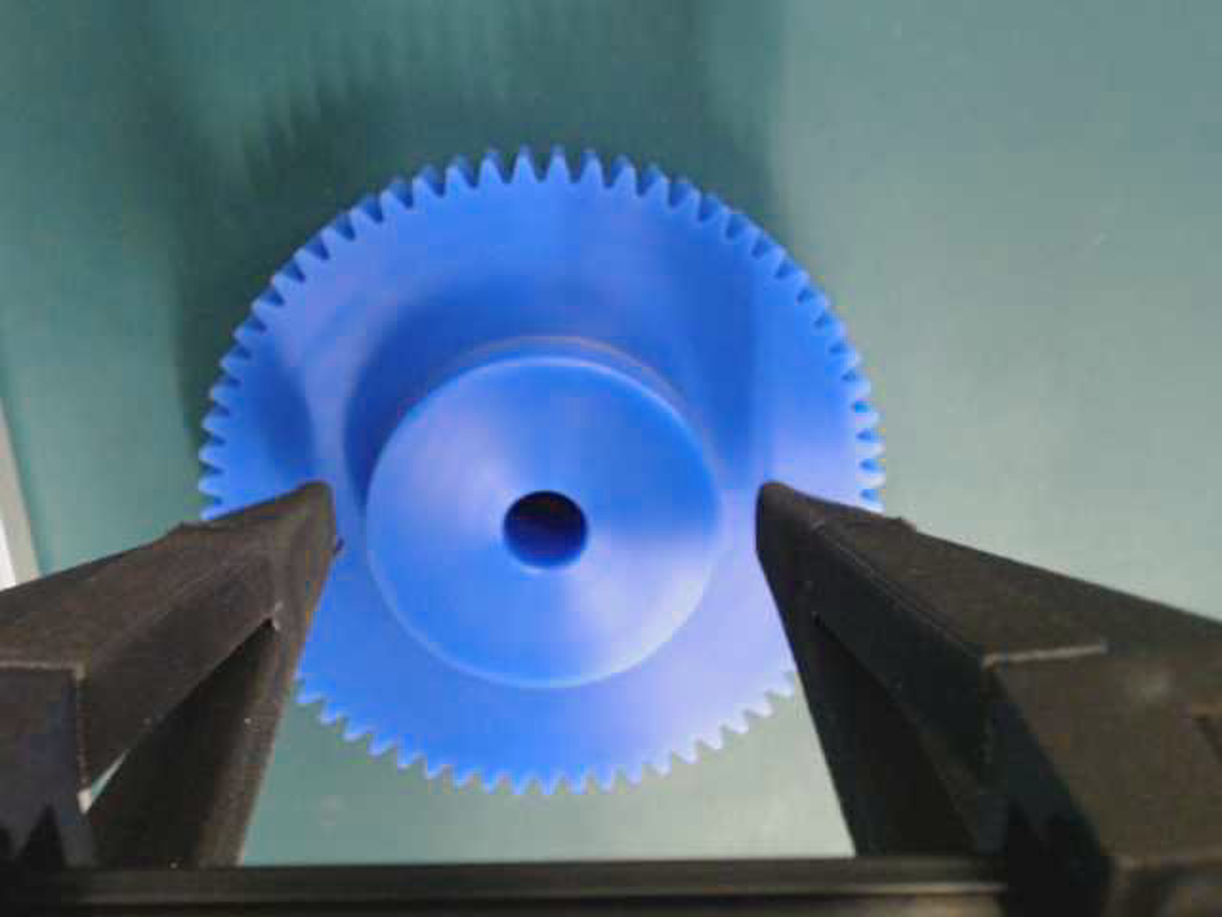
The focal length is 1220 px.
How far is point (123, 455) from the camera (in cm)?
19.3
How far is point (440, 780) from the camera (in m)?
0.22
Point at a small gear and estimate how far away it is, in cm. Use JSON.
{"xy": [545, 373], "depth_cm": 16.9}
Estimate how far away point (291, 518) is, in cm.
14.2
